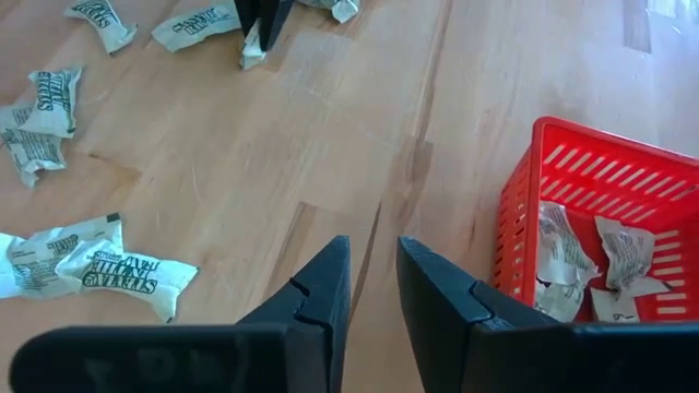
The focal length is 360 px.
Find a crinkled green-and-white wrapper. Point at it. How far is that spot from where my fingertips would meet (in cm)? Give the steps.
Where the fingertips would meet: at (382, 255), depth ≈ 10.9 cm
Crinkled green-and-white wrapper: at (101, 268), depth ≈ 16.3 cm
Forward = object depth - fingertip depth = 16.3 - 10.9 = 5.4 cm
Right of the fingertips ≈ -12.4 cm
Down from the fingertips ≈ 1.5 cm
Distance = √(forward² + right² + down²) = √(5.4² + (-12.4)² + 1.5²) = 13.6 cm
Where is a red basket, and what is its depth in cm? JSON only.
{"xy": [609, 176], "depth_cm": 18.4}
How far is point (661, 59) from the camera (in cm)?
27.6
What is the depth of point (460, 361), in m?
0.069
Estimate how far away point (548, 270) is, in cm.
16.9
